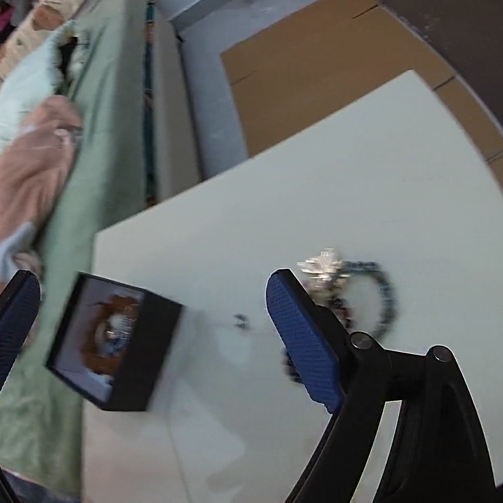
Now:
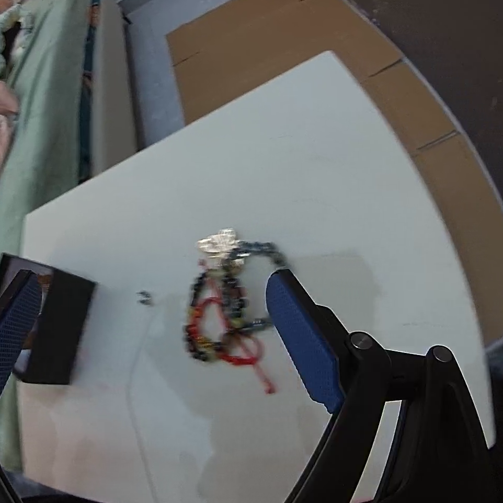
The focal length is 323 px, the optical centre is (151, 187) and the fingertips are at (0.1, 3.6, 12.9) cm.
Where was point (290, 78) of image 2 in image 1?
[375, 100]
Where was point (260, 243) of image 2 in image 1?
[363, 263]
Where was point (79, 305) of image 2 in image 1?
[165, 328]
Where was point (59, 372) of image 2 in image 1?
[138, 398]
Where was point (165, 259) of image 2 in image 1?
[263, 281]
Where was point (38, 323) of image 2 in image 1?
[124, 348]
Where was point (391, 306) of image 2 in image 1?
[480, 321]
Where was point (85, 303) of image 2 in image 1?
[170, 326]
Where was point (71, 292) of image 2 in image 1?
[158, 314]
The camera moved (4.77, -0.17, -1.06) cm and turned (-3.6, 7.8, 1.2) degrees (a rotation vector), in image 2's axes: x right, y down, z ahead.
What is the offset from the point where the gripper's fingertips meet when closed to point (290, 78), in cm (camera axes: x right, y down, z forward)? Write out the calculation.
Match in image 1: (375, 100)
Lens distortion: too large to triangulate
Depth ≈ 27.9 cm
Right of the camera ≈ 13.5 cm
Down from the camera ≈ -10.6 cm
Offset = (right, down, depth) − fingertips = (13.5, -10.6, 27.9) − (0.1, 3.6, 12.9) = (13.4, -14.2, 15.0) cm
Between the fingers? no
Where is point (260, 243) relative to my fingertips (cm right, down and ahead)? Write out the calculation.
Match in image 1: (363, 263)
Lens distortion: too large to triangulate
Depth ≈ 23.1 cm
Right of the camera ≈ 8.2 cm
Down from the camera ≈ 4.2 cm
Offset = (right, down, depth) − fingertips = (8.2, 4.2, 23.1) − (0.1, 3.6, 12.9) = (8.1, 0.6, 10.2) cm
Between the fingers? no
